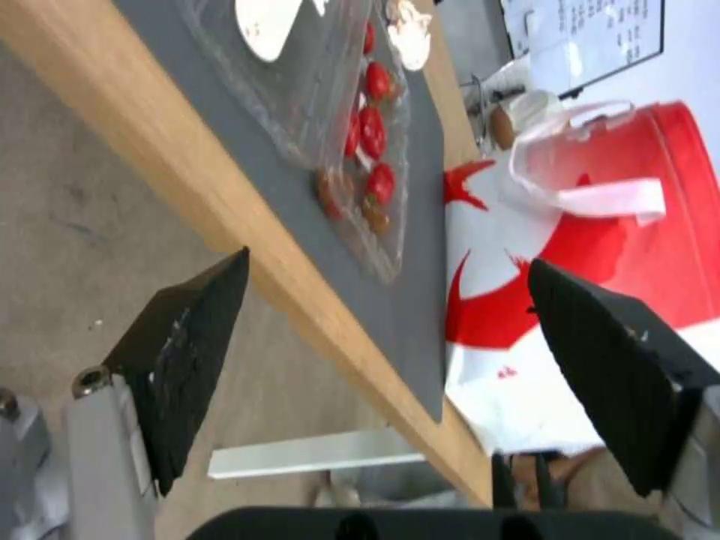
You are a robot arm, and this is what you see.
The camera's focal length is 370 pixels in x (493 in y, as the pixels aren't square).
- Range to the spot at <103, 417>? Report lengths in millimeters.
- 67 millimeters.
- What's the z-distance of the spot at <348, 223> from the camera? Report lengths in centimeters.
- 25.8 centimeters.
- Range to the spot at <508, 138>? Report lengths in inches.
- 81.6 inches.
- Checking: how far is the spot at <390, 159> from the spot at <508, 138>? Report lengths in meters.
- 1.979 meters.
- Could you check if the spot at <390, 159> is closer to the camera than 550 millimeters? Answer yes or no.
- Yes.
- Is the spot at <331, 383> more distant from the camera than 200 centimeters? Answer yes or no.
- No.
